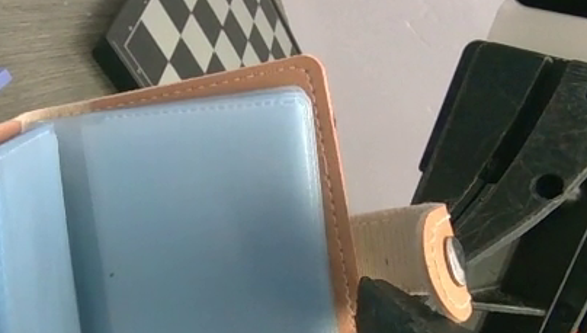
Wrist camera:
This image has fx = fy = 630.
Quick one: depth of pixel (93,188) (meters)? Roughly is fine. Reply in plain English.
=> From where the picture was taken, pixel (93,188) is about 0.11 m away.
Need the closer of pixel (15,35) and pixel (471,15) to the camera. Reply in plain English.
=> Comparing how far pixel (15,35) and pixel (471,15) are from the camera, the nearer is pixel (15,35).
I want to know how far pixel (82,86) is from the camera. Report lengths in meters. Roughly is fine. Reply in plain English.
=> Pixel (82,86) lies at roughly 0.37 m from the camera.
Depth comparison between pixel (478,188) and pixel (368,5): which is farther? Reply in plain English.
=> Looking at pixel (478,188) and pixel (368,5), the one further back is pixel (368,5).
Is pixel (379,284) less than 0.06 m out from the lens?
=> no
